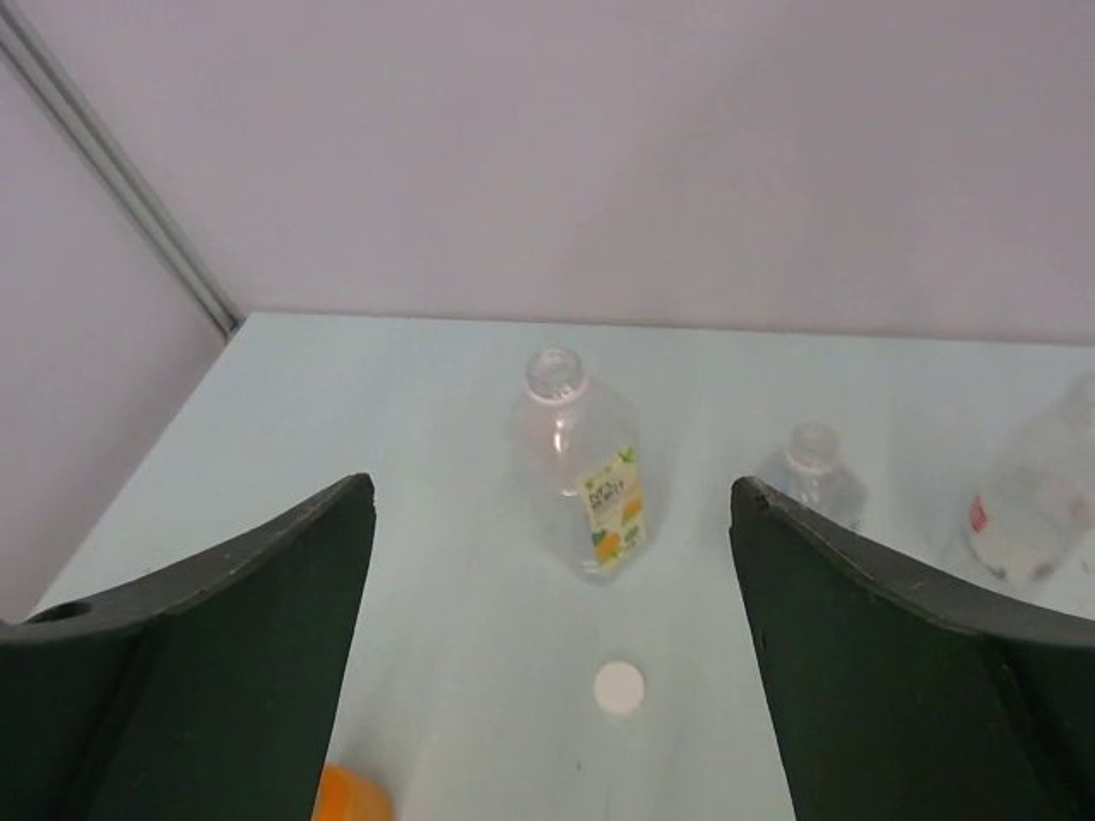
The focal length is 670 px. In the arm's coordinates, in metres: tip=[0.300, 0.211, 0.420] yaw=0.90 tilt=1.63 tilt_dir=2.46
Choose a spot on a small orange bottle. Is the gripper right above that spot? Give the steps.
Small orange bottle: at (348, 792)
Going straight down, the gripper lands: below the picture
Error right in the picture ≈ -0.212 m
Error up in the picture ≈ 0.019 m
Picture right, in the arm's axes = (cos(yaw), sin(yaw)) = (cos(0.90), sin(0.90)) = (0.622, 0.783)
Picture up, in the arm's axes = (-sin(yaw), cos(yaw)) = (-0.783, 0.622)
Move = error right * picture right + error up * picture up = -0.212 * (0.622, 0.783) + 0.019 * (-0.783, 0.622) = (-0.147, -0.154) m
Target = tip + move = (0.300, 0.211) + (-0.147, -0.154) = (0.153, 0.057) m
Distance to move = sqrt((-0.147)^2 + (-0.154)^2) = 0.213 m
Lined up (within 0.02 m)? 0.213 >= 0.02, so no
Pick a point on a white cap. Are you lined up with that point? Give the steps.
White cap: at (620, 688)
Going straight down, the gripper lands: below the picture
Error right in the picture ≈ -0.041 m
Error up in the picture ≈ 0.100 m
Picture right, in the arm's axes = (cos(yaw), sin(yaw)) = (cos(0.90), sin(0.90)) = (0.622, 0.783)
Picture up, in the arm's axes = (-sin(yaw), cos(yaw)) = (-0.783, 0.622)
Move = error right * picture right + error up * picture up = -0.041 * (0.622, 0.783) + 0.100 * (-0.783, 0.622) = (-0.104, 0.030) m
Target = tip + move = (0.300, 0.211) + (-0.104, 0.030) = (0.196, 0.241) m
Distance to move = sqrt((-0.104)^2 + 0.030^2) = 0.108 m
Lined up (within 0.02 m)? 0.108 >= 0.02, so no
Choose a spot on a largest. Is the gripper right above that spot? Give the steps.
Largest: at (582, 471)
Going straight down, the gripper lands: below the picture
Error right in the picture ≈ -0.035 m
Error up in the picture ≈ 0.183 m
Picture right, in the arm's axes = (cos(yaw), sin(yaw)) = (cos(0.90), sin(0.90)) = (0.622, 0.783)
Picture up, in the arm's axes = (-sin(yaw), cos(yaw)) = (-0.783, 0.622)
Move = error right * picture right + error up * picture up = -0.035 * (0.622, 0.783) + 0.183 * (-0.783, 0.622) = (-0.165, 0.086) m
Target = tip + move = (0.300, 0.211) + (-0.165, 0.086) = (0.135, 0.297) m
Distance to move = sqrt((-0.165)^2 + 0.086^2) = 0.186 m
Lined up (within 0.02 m)? 0.186 >= 0.02, so no
